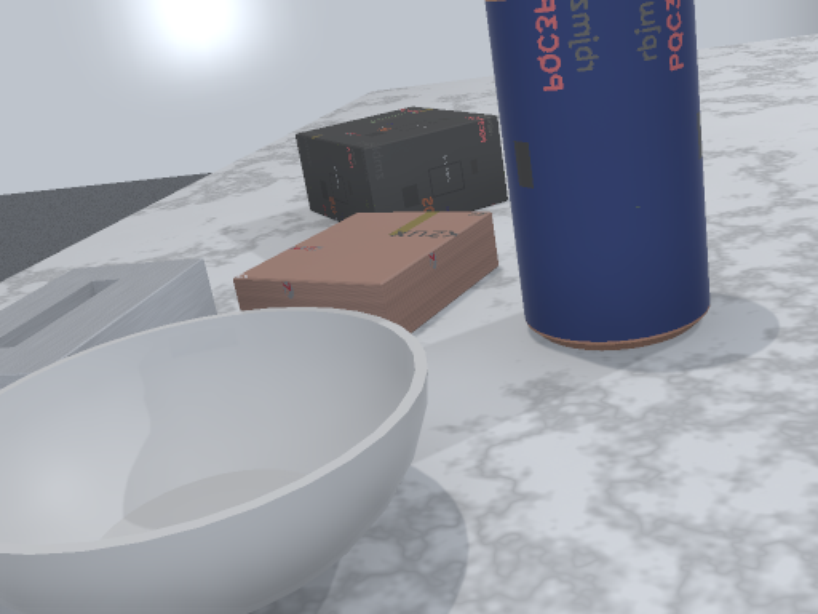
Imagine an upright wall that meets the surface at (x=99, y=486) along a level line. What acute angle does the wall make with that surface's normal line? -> about 44 deg
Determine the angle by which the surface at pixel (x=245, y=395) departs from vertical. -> about 33 deg
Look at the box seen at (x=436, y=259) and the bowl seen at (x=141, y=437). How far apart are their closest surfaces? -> about 3 in
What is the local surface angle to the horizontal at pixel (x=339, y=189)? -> about 90 deg
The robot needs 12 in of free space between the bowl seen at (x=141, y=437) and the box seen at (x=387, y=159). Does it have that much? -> no
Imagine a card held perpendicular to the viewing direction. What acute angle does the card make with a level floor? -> about 70 deg
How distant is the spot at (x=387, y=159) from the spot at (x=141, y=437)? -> about 10 in
